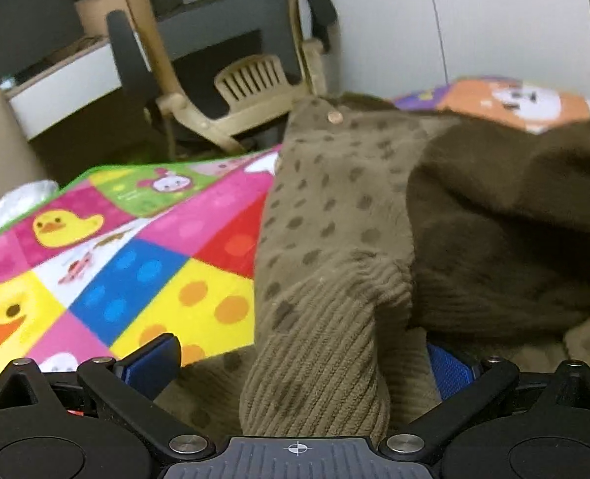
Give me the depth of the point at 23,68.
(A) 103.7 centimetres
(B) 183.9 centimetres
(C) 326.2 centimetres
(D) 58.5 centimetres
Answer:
A
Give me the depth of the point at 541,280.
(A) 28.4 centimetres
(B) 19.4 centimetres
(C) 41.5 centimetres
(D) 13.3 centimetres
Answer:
D
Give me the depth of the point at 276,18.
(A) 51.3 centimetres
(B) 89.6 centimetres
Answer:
B
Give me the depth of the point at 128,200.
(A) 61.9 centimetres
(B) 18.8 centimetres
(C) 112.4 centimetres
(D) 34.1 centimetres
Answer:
A
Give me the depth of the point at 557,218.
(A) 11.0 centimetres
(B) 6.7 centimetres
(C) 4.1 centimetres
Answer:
A
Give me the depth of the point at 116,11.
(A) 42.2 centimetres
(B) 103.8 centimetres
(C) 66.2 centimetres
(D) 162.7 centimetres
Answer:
C
